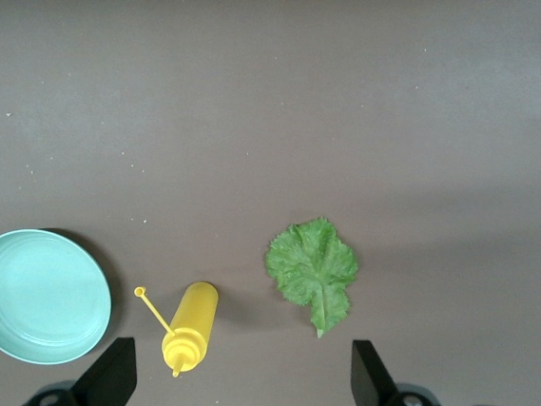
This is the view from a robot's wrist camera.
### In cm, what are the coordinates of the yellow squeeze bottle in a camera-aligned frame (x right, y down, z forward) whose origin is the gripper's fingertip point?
-7.6, 6.8, 21.8

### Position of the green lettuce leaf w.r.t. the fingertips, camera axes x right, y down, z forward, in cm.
6.4, 0.6, 34.0

